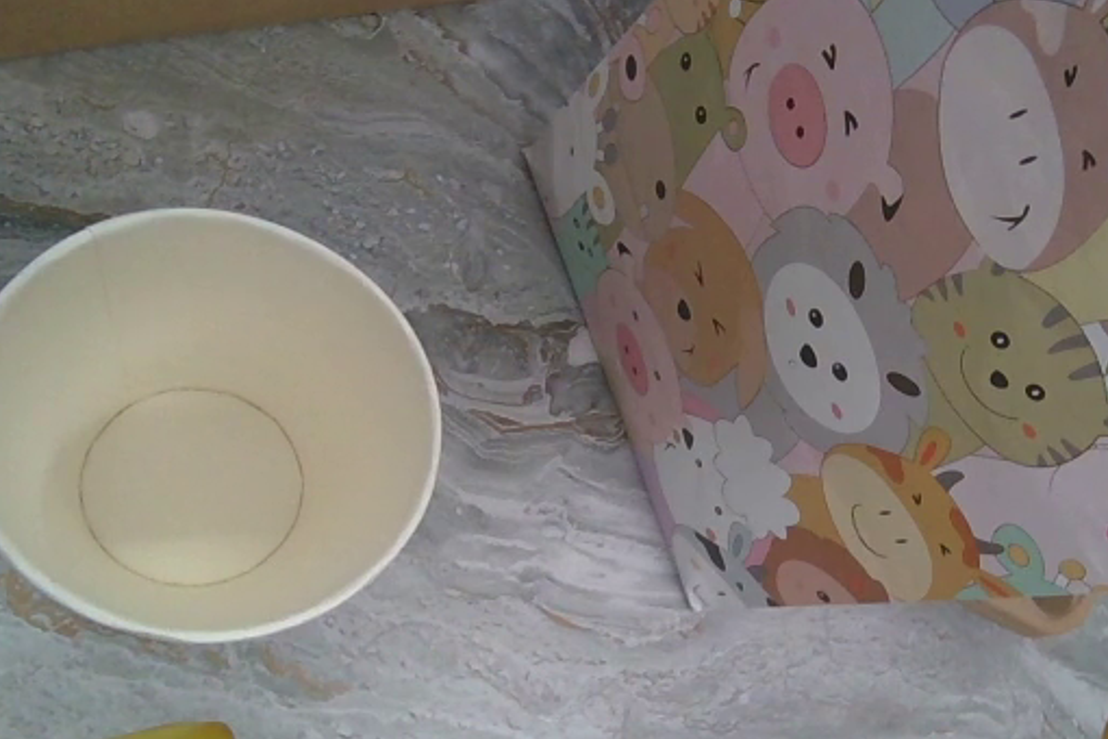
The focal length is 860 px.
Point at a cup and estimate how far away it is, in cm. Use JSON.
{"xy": [194, 401], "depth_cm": 26.1}
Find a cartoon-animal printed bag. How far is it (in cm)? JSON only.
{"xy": [941, 216], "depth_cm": 19.2}
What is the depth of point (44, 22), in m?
0.260
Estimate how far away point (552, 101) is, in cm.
37.6
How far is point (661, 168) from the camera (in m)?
0.275
